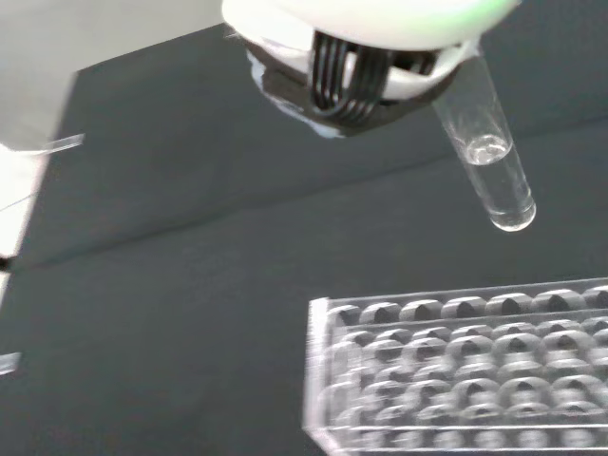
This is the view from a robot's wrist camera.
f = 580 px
distance camera the rack at column 465, row 371
Answer in a sentence. It's 36.8 cm away.
Under 17 cm from the camera, the point at column 443, row 425? No.
From the camera, how far is the point at column 522, row 427? Tell me briefly. About 34.3 cm.
Which is closest to the camera between the point at column 143, row 414 and the point at column 591, row 30? Tell me briefly. Going with the point at column 143, row 414.
Let me know how far beyond the point at column 417, row 275 the point at column 439, row 139 sits along the viewing direction. Tell me briefly. 7.5 cm.
How far is the point at column 591, row 30 to the rack at column 465, row 371? Answer in a sentence. The distance is about 35.3 cm.
Give me the depth of the point at column 505, row 369. Tell me briefly. Estimated at 36.1 cm.
